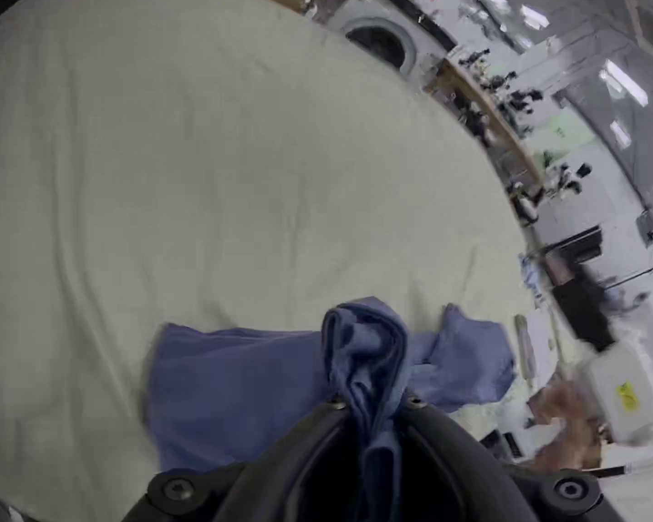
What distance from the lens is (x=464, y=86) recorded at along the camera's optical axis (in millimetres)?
1112

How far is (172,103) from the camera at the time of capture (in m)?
0.231

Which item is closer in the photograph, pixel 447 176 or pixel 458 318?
pixel 458 318

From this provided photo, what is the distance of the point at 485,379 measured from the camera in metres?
0.271

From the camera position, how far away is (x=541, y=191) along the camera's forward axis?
308.3 centimetres

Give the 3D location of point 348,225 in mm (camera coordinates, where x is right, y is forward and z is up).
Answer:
(26, 305, 42)

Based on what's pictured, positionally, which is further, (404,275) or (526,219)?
(526,219)

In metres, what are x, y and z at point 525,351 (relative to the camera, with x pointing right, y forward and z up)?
(0.463, 0.462, -0.215)

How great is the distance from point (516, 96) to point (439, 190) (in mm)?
4374

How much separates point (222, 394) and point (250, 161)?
0.222m

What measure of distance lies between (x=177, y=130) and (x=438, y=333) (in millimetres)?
388

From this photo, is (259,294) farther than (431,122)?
No

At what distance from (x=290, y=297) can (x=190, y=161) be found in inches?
6.46

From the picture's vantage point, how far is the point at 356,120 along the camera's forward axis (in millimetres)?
423

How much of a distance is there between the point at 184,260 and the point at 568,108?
20.449 ft

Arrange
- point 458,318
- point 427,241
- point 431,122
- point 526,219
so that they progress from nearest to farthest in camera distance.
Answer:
point 458,318
point 427,241
point 431,122
point 526,219

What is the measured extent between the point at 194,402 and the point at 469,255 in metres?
0.504

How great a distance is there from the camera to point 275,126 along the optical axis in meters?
0.305

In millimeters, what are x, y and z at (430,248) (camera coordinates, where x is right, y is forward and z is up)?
(162, 386, 20)

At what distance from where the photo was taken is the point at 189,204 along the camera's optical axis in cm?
20.9

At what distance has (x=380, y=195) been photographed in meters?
0.365

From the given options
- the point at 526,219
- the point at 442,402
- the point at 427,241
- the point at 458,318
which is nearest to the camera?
the point at 442,402

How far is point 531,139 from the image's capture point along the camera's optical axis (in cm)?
354.2
